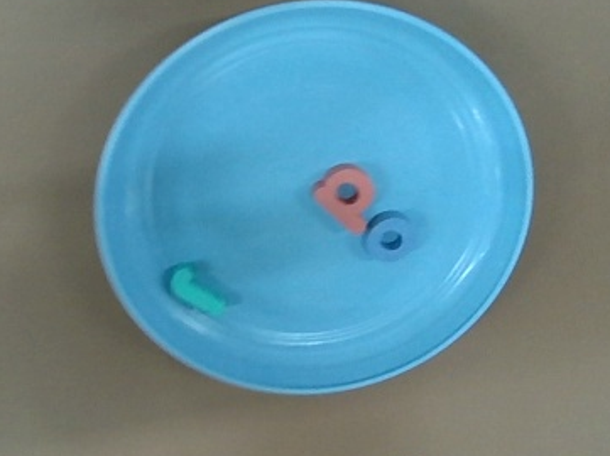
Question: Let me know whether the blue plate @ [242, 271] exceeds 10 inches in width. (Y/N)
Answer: N.

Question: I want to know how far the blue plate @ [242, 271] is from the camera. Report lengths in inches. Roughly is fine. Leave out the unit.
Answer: 13

